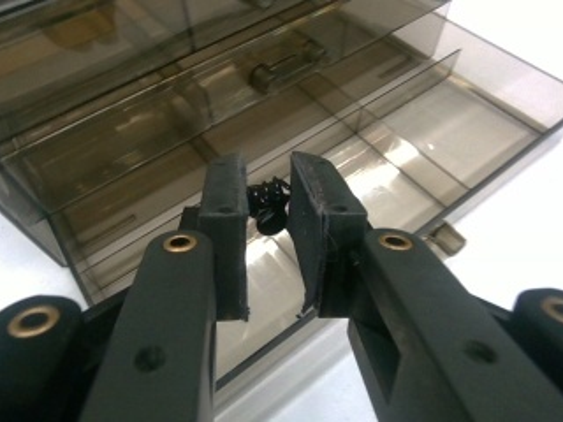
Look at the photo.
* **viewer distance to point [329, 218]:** 8.2 cm
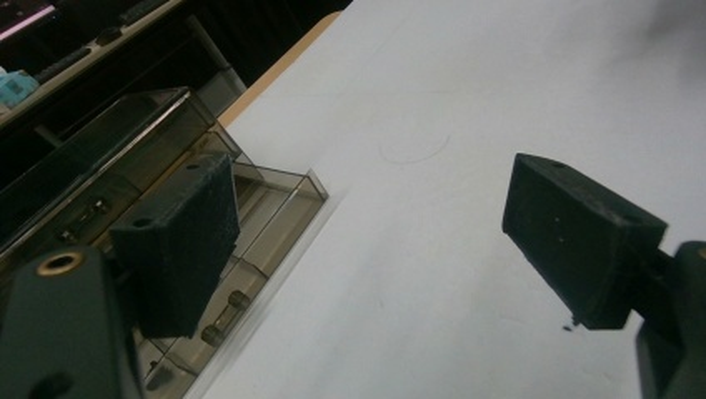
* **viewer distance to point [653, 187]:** 18.3 cm
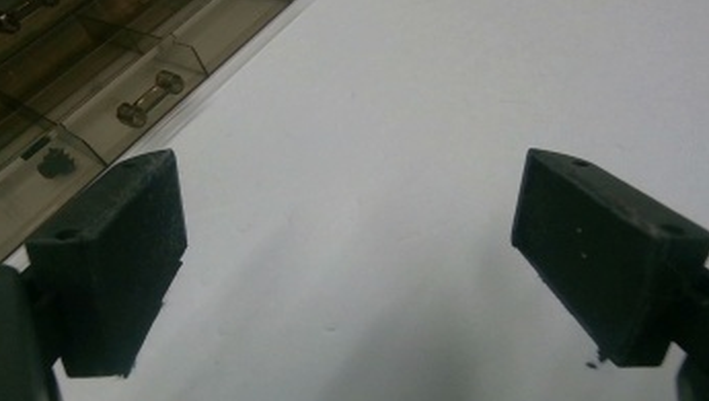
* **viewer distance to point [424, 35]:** 21.5 cm
